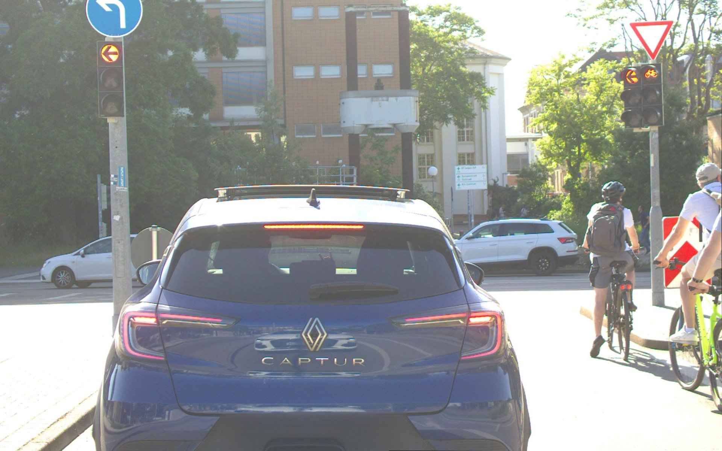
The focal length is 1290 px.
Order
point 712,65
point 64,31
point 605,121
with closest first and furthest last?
point 64,31 → point 712,65 → point 605,121

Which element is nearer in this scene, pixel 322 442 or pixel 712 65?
pixel 322 442

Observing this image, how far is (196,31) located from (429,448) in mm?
56030

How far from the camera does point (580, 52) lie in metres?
71.6

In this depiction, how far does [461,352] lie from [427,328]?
0.53 feet

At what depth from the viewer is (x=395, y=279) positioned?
495 cm

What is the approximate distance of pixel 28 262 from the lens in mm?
51032

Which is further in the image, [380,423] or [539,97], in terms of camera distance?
[539,97]

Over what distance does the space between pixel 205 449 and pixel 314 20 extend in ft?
249

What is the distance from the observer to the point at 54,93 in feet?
166

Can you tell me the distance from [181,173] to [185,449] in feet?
161

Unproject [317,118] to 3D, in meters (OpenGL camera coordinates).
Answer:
(-2.51, 6.26, -79.48)

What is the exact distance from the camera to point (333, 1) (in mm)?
79500

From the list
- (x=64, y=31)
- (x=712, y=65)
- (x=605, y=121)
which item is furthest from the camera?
(x=605, y=121)

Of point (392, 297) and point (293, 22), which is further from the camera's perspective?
point (293, 22)

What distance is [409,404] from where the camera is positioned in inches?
192

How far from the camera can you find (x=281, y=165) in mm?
41237

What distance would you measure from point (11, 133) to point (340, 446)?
155 feet

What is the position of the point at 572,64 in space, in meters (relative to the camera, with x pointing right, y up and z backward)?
(13.00, 9.44, -78.39)

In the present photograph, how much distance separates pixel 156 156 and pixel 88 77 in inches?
180

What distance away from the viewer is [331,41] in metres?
79.5

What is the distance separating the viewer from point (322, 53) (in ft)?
261

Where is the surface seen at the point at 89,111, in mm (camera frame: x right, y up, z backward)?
(-10932, 4435, -52346)
